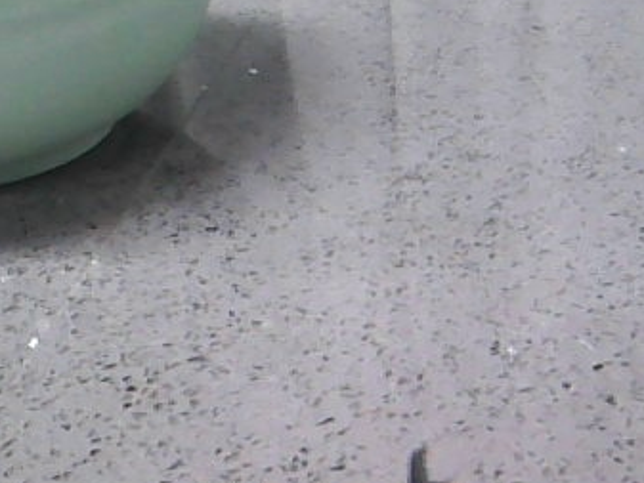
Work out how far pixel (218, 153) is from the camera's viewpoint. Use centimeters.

Approximately 31.2 centimetres.

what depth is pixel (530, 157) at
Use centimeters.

Approximately 29.4 centimetres.

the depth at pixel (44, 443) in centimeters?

Approximately 20.3 centimetres.

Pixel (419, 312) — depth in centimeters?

Approximately 23.1 centimetres.

